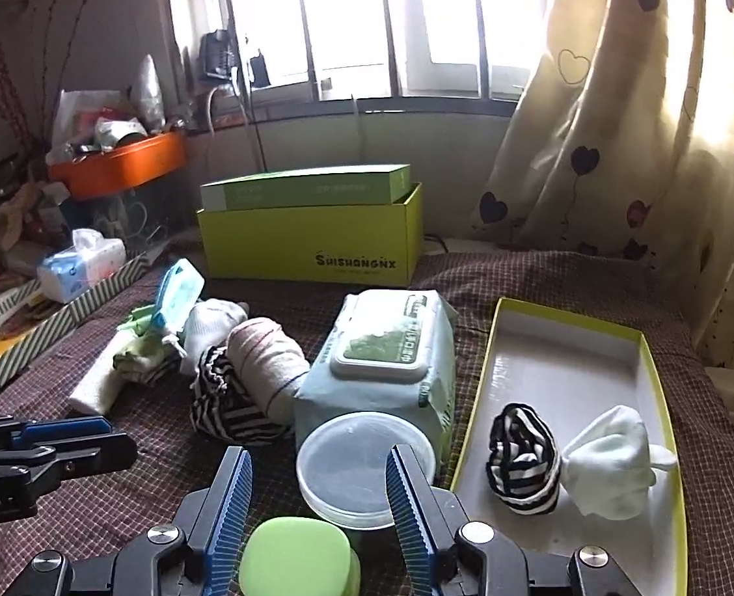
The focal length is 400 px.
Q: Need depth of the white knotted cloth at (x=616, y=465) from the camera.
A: 7.4 inches.
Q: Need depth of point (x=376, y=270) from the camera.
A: 18.1 inches.
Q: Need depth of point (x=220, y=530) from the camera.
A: 2.9 inches.
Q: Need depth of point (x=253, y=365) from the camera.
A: 10.4 inches.
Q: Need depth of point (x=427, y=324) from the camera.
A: 10.9 inches.
